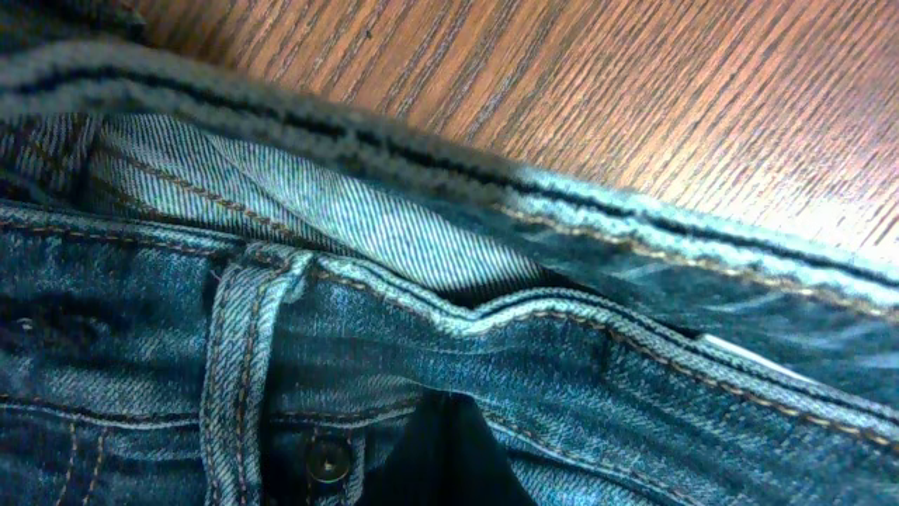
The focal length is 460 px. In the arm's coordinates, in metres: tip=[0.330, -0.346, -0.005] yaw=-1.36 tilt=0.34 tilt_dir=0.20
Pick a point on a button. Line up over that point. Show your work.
Button: at (329, 458)
Where the gripper would land: (444, 407)
Gap right in the picture ≈ -0.025 m
Gap up in the picture ≈ -0.012 m
Picture right, in the arm's axes = (cos(yaw), sin(yaw)) = (cos(-1.36), sin(-1.36)) = (0.209, -0.978)
Picture up, in the arm's axes = (-sin(yaw), cos(yaw)) = (0.978, 0.209)
Move = gap right × picture right + gap up × picture up = -0.025 × (0.209, -0.978) + (-0.012) × (0.978, 0.209) = (-0.017, 0.022) m
Target = tip + move = (0.330, -0.346) + (-0.017, 0.022) = (0.313, -0.324) m
Length of the move = √((-0.017)² + 0.022²) = 0.028 m
Lined up to begin with (within 0.02 m)? 0.028 ≥ 0.02, so no
